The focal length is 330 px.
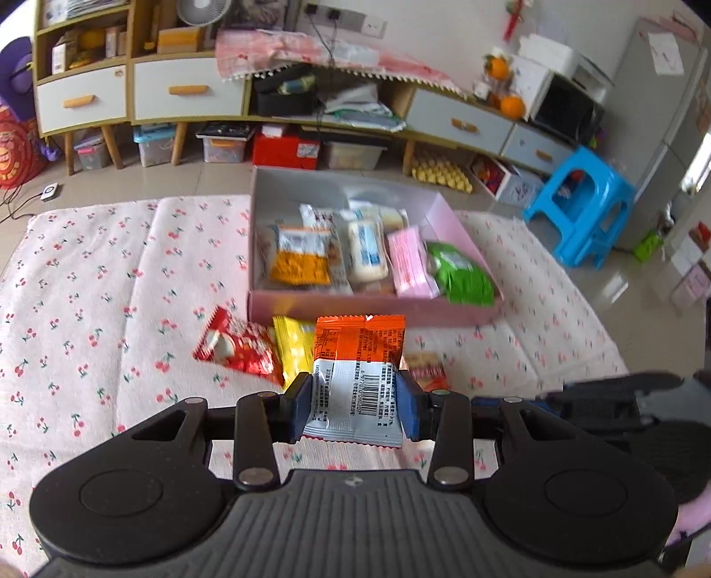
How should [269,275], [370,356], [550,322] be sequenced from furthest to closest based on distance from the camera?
[550,322], [269,275], [370,356]

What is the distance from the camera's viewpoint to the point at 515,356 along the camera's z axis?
12.94 inches

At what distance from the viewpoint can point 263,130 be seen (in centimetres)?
96.8

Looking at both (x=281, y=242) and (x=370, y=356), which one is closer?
(x=370, y=356)

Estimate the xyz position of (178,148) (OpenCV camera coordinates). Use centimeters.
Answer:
(-59.1, -52.3, 92.3)

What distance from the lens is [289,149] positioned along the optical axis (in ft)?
3.342

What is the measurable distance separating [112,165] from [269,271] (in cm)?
113.3

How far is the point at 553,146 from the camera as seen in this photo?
119.3 cm

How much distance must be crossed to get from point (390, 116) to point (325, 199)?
79.7 centimetres

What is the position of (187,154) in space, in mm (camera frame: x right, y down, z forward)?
(-595, -536, 1002)

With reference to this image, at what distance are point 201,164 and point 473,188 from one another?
1.150 m

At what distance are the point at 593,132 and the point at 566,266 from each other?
2.296ft

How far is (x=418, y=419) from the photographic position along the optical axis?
0.330 feet

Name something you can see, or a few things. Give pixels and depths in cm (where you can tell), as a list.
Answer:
- blue stool (581, 199)
- pink box (377, 309)
- orange-and-white snack packet (358, 355): 16.0 cm
- cherry-print tablecloth (110, 284): 25.4 cm

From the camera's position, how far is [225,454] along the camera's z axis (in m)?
0.197

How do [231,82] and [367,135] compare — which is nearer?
[231,82]

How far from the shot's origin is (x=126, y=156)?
0.907 m

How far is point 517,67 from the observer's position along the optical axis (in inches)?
39.88
